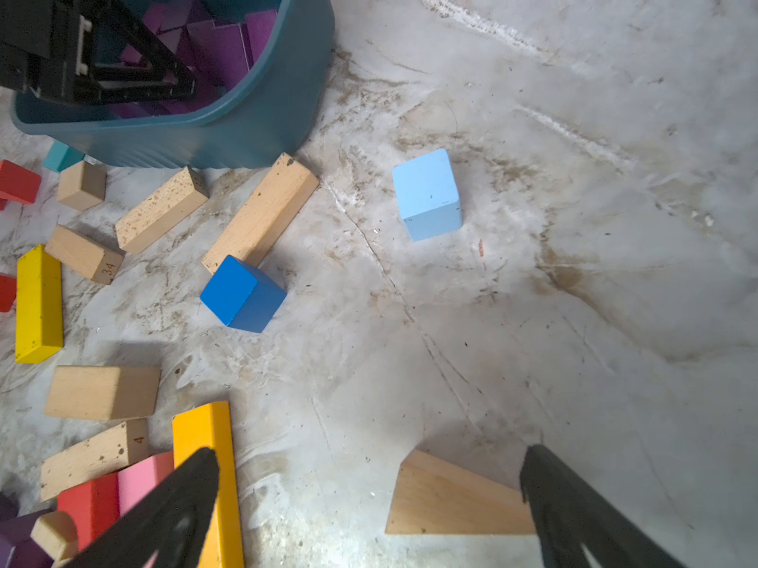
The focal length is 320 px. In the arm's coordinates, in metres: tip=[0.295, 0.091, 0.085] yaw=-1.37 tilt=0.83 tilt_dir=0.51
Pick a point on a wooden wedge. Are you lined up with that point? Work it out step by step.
Wooden wedge: pixel (455, 501)
Where the gripper would land, going straight down: (417, 437)
Gap right in the picture ≈ 0.019 m
Gap up in the picture ≈ -0.018 m
Picture right, in the arm's axes = (cos(yaw), sin(yaw)) = (cos(-1.37), sin(-1.37)) = (0.199, -0.980)
Picture up, in the arm's axes = (-sin(yaw), cos(yaw)) = (0.980, 0.199)
Move = gap right × picture right + gap up × picture up = 0.019 × (0.199, -0.980) + (-0.018) × (0.980, 0.199) = (-0.014, -0.022) m
Target = tip + move = (0.295, 0.091) + (-0.014, -0.022) = (0.281, 0.069) m
Distance to move = √((-0.014)² + (-0.022)²) = 0.026 m
Lined up (within 0.02 m)? 0.026 ≥ 0.02, so no
